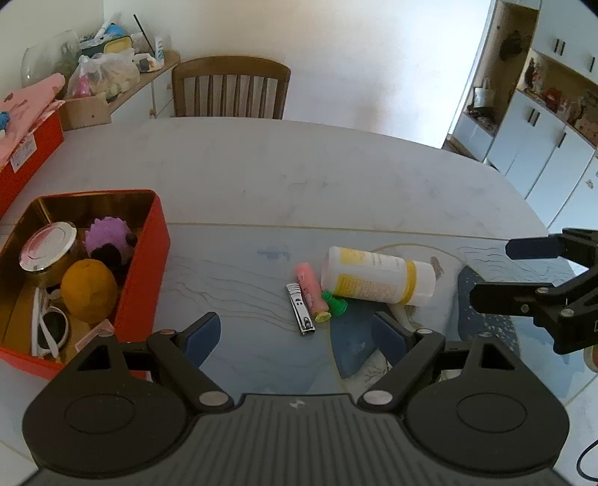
The pink tube near (312, 289) and the bench near (299, 175): which is further from the camera?
=> The bench.
The white bottle near (377, 277) and the red tin near (144, 269): which is further from the camera?
=> The white bottle.
The chair near (231, 65) and the nail clipper near (301, 308): which is further from the camera?
=> The chair.
Report the depth value at the purple ball near (106, 235).
=> 214 mm.
Edge to edge, how wide is the white bottle near (377, 277)?
=> 44 mm.
